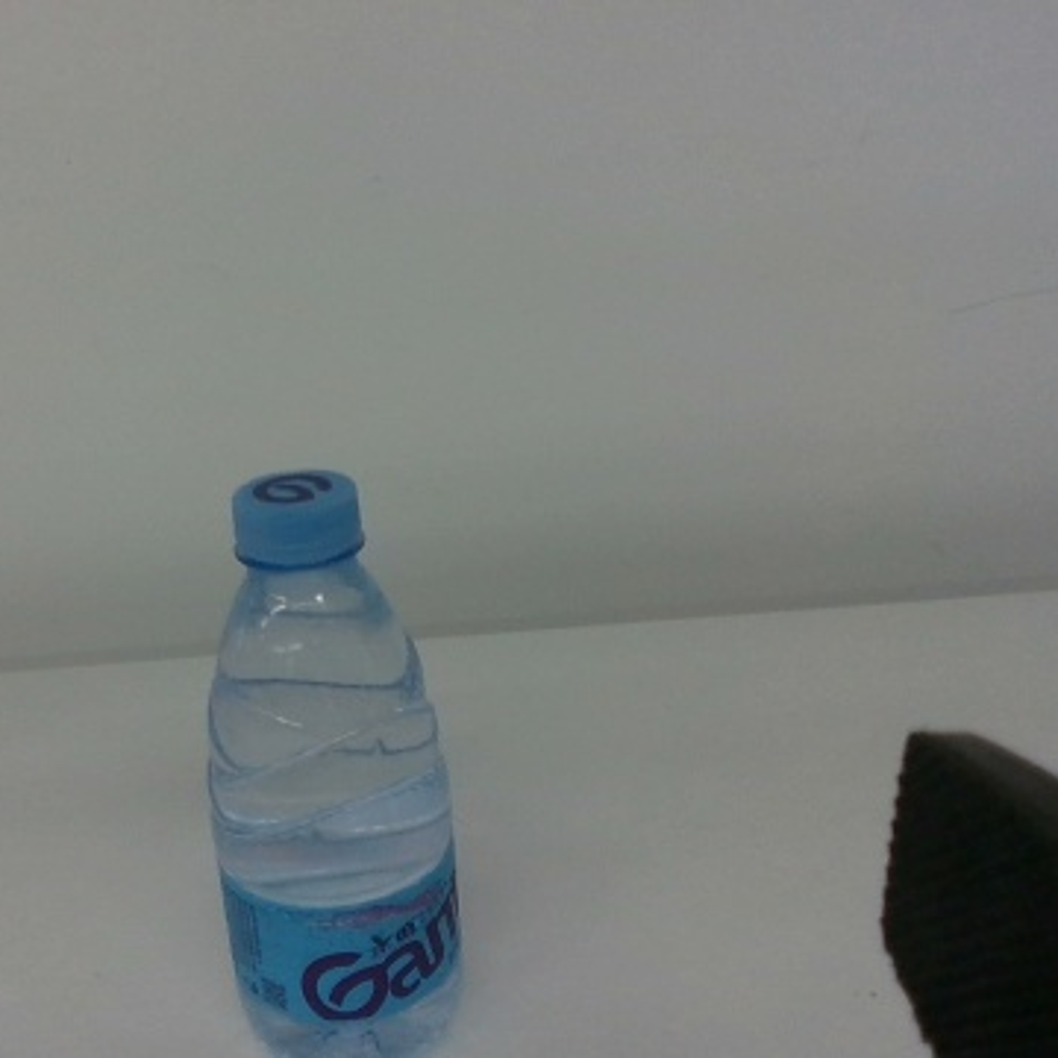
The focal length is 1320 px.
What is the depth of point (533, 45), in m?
0.553
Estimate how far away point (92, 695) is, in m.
0.574
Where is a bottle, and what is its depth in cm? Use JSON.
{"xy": [333, 821], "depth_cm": 32.3}
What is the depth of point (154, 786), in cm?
50.9
